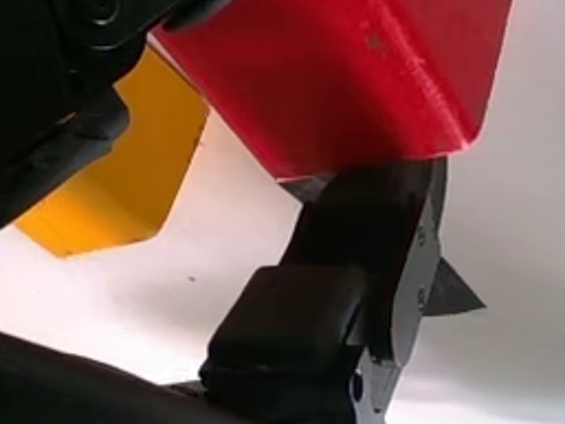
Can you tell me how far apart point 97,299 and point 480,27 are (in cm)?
26.8

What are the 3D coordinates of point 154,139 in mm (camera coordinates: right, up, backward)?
(-33, 19, -223)

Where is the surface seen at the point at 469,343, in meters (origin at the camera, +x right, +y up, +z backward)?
(0.070, -0.050, -0.331)

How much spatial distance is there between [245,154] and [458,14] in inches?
4.64

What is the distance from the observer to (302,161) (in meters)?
0.171

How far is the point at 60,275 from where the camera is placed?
37.7 cm

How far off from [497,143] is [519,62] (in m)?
0.031

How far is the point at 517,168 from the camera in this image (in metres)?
0.236

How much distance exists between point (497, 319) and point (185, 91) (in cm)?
14.4

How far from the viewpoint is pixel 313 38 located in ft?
0.467

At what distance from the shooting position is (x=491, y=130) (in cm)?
22.6

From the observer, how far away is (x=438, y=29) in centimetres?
14.7

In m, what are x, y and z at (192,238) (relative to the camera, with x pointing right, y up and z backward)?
(-0.033, -0.010, -0.317)

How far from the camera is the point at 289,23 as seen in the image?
141 millimetres

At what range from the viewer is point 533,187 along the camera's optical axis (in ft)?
0.793

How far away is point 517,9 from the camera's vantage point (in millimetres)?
191

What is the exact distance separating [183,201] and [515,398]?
16.7 centimetres
